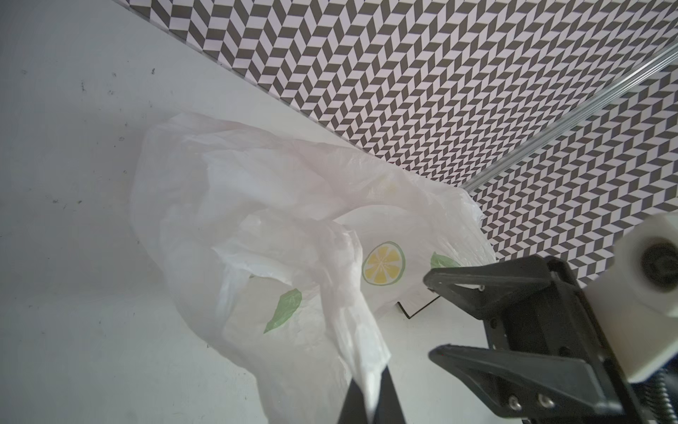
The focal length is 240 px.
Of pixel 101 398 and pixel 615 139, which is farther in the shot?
pixel 615 139

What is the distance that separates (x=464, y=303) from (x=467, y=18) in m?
0.542

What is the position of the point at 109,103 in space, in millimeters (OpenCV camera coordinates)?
(-313, -145, 296)

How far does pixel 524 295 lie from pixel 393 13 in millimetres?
508

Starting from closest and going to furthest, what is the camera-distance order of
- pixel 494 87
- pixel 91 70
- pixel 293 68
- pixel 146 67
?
pixel 91 70
pixel 146 67
pixel 293 68
pixel 494 87

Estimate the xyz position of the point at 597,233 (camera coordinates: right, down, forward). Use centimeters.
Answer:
(63.7, 1.1, 64.0)

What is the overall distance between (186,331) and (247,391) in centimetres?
9.0

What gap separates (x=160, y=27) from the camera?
1.340 feet

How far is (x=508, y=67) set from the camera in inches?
22.56

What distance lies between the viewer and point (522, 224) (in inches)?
30.40

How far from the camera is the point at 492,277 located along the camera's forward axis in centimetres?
17.1

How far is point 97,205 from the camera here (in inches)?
9.76

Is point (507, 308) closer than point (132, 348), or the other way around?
point (507, 308)

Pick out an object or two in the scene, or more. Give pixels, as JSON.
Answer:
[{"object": "bag", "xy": [279, 205]}]

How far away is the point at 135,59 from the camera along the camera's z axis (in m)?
0.343

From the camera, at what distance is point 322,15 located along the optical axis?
43.2cm

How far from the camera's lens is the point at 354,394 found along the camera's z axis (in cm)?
6.8

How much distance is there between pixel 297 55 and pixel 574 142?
812 millimetres
